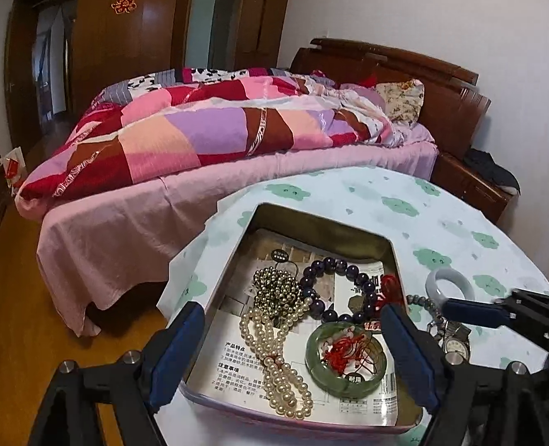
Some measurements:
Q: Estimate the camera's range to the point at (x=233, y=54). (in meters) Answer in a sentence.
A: The distance from the camera to the point at (x=233, y=54) is 2.62 meters.
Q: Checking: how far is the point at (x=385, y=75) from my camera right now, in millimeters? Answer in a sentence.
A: The estimated depth of the point at (x=385, y=75) from the camera is 1583 millimeters.
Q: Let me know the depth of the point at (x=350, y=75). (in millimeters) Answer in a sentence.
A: The point at (x=350, y=75) is at a depth of 1845 millimeters.
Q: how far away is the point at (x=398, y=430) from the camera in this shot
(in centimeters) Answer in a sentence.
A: The point at (x=398, y=430) sits 10 centimeters from the camera.
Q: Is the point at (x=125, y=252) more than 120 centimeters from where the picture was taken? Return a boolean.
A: False
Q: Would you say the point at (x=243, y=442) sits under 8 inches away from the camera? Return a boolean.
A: True
